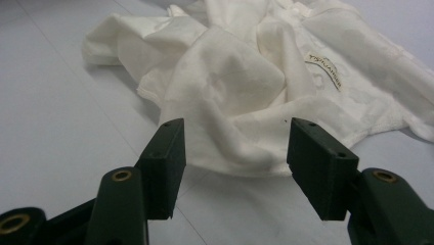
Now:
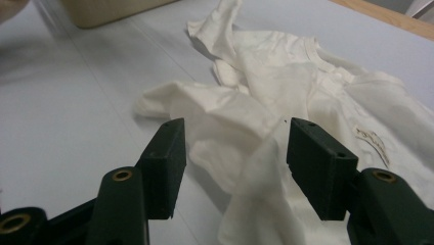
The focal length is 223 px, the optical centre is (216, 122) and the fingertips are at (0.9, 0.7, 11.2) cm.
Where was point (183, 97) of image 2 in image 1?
[128, 34]
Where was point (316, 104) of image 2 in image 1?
[265, 25]
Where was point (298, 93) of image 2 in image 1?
[250, 18]
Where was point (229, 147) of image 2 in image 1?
[169, 70]
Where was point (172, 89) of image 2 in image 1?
[114, 26]
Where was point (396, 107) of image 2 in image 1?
[348, 31]
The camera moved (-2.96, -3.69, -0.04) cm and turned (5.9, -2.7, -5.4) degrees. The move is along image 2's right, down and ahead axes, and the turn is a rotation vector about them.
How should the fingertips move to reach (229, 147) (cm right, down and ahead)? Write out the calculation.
Match in image 1: (169, 70)
Lens distortion: small
Without the rotation = (169, 70) rotated by (-5.9, 2.7, 5.4) degrees = (185, 90)
Shift in y = 90 - 147 = -57 px
Pixels from centre = 90 - 122 = -32 px
Depth = (focal length × move down - pixels from centre × move ahead) / shift = (223 × (-3.69) - (-32) × (-0.04)) / (-57) = (-822.87 - 1.28) / (-57) = -824.15 / (-57) = 14.5 cm
Right of the camera = (x - centre x) × depth / focal length = (229 - 216) × 14.5 / 223 = 0.8 cm
Down from the camera = (y - centre y) × depth / focal length = (147 - 122) × 14.5 / 223 = 1.6 cm
Offset = (right, down, depth) - fingertips = (0.8, 1.6, 14.5) - (0.9, 0.7, 11.2) = (-0.1, 0.9, 3.3) cm
If I closed now, would that point be between the fingertips? no
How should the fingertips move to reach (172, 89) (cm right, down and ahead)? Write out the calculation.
Match in image 1: (114, 26)
Lens distortion: small
Without the rotation = (114, 26) rotated by (-5.9, 2.7, 5.4) degrees = (138, 46)
Shift in y = 46 - 89 = -43 px
Pixels from centre = 46 - 122 = -76 px
Depth = (focal length × move down - pixels from centre × move ahead) / shift = (223 × (-3.69) - (-76) × (-0.04)) / (-43) = (-822.87 - 3.04) / (-43) = -825.91 / (-43) = 19.2 cm
Right of the camera = (x - centre x) × depth / focal length = (172 - 216) × 19.2 / 223 = -3.8 cm
Down from the camera = (y - centre y) × depth / focal length = (89 - 122) × 19.2 / 223 = -2.8 cm
Offset = (right, down, depth) - fingertips = (-3.8, -2.8, 19.2) - (0.9, 0.7, 11.2) = (-4.7, -3.5, 8.0) cm
If I closed now, would that point be between the fingertips? no
